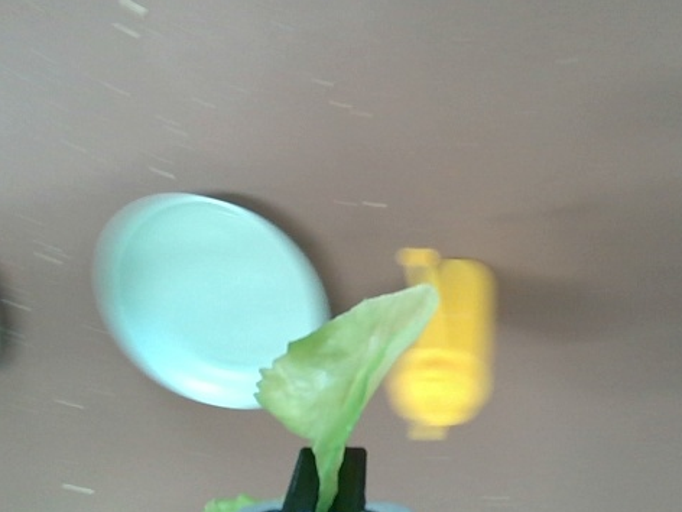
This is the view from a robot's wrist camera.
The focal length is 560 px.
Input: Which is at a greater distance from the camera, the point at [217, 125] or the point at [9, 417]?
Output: The point at [9, 417].
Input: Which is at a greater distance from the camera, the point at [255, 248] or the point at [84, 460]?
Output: The point at [84, 460].
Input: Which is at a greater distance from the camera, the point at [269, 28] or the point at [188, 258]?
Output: The point at [188, 258].
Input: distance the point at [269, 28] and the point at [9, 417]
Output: Approximately 0.533 meters.
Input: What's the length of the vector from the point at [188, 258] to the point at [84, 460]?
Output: Approximately 0.320 meters.
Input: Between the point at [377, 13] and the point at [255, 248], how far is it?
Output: Approximately 0.200 meters.
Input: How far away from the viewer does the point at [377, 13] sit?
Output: Approximately 0.380 meters.
